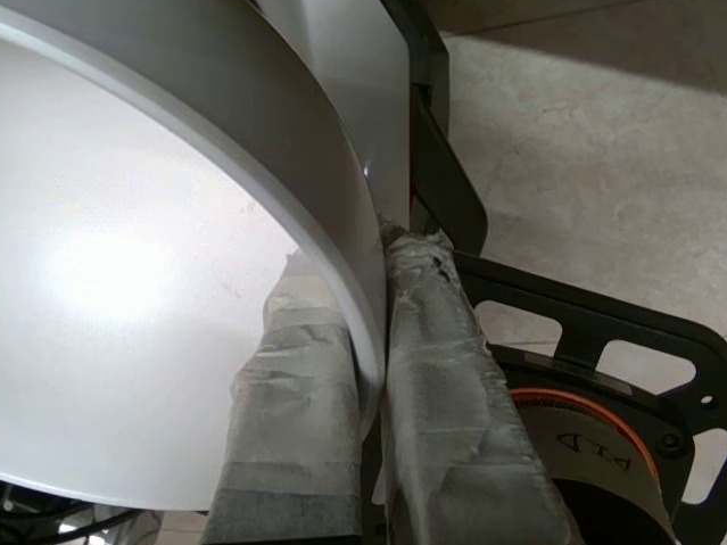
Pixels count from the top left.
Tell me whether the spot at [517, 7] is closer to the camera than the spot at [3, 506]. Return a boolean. false
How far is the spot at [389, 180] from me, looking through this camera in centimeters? 56.4 centimeters
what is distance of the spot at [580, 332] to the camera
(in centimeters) 32.2 centimeters
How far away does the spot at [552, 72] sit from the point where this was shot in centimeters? 68.1 centimeters
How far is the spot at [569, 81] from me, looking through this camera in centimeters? 68.4 centimeters
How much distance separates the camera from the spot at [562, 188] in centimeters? 73.5 centimeters
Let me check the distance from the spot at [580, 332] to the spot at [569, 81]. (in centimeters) 42.3 centimeters
